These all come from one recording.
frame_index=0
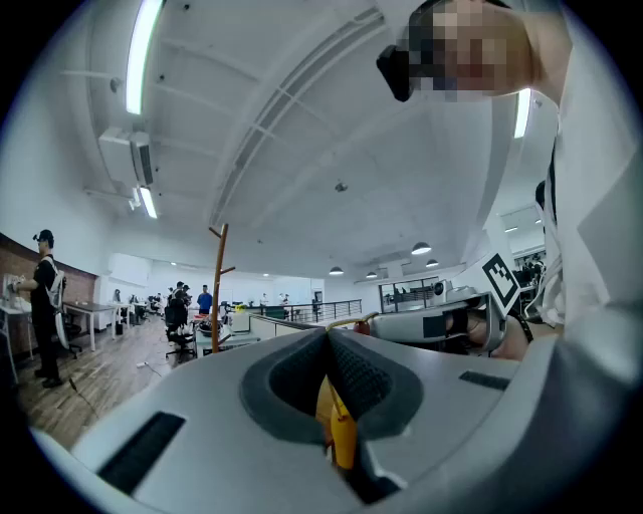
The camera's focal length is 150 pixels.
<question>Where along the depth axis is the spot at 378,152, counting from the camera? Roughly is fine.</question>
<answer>8 feet.</answer>
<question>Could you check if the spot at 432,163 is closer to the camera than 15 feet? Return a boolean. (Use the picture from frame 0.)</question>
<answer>true</answer>
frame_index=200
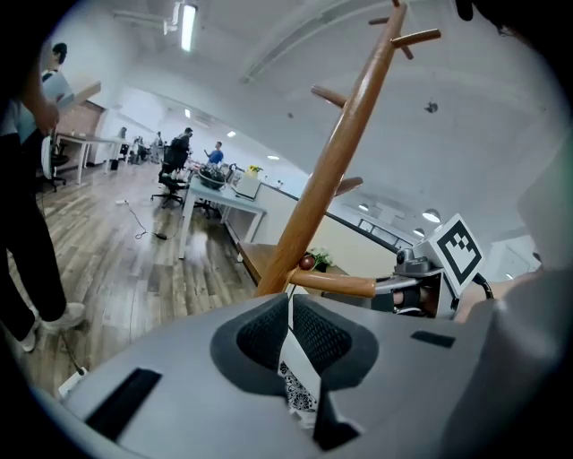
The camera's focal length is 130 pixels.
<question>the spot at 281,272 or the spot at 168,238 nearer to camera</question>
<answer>The spot at 281,272, by the look of it.</answer>
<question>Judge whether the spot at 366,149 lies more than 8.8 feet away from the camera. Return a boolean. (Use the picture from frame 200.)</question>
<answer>true</answer>
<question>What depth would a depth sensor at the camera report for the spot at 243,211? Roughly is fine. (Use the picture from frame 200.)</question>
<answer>About 6 feet.</answer>
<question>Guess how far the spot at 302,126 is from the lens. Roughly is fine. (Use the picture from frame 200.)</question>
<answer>About 13 feet.</answer>
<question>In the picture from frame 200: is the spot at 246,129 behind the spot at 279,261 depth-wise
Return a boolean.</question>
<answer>true</answer>
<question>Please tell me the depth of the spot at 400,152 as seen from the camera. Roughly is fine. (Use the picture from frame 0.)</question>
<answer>It's roughly 7 feet from the lens.</answer>
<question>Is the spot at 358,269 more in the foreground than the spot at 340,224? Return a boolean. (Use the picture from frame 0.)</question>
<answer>false</answer>
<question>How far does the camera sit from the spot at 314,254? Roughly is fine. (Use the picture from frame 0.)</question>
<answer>It's about 21 feet away.</answer>
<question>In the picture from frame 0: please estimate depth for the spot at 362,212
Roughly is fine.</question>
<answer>That's 13 feet.</answer>
